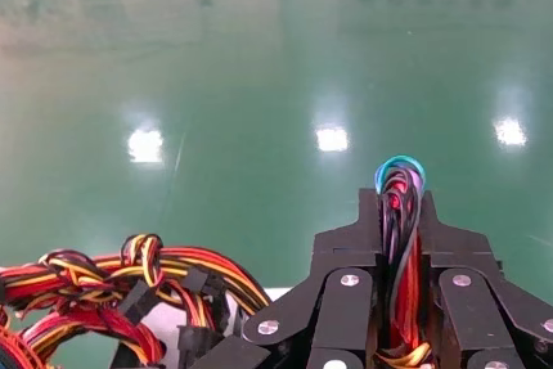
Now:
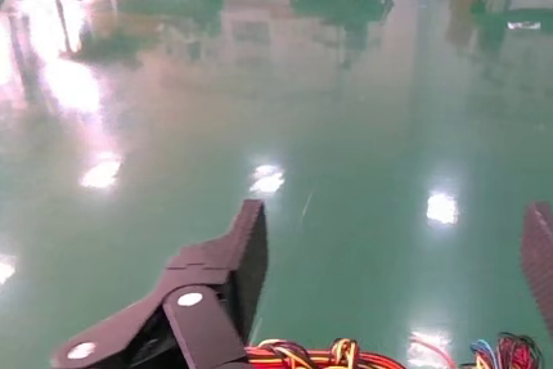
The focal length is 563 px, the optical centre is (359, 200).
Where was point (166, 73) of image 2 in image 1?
[2, 37]
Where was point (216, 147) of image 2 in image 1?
[73, 107]
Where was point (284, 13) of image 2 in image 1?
out of view
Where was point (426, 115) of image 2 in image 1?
[295, 39]
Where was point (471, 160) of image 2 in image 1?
[348, 78]
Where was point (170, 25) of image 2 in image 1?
out of view
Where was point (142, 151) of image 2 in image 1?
out of view
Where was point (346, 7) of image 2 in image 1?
out of view
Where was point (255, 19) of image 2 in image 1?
out of view
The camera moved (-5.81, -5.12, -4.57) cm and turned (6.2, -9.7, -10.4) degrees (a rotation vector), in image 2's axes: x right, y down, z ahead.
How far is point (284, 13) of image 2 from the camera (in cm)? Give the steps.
In image 1: out of view, so can't triangulate
Estimated depth ~ 390.2 cm
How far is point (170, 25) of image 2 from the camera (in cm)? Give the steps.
In image 1: out of view, so can't triangulate
Estimated depth ~ 363.3 cm
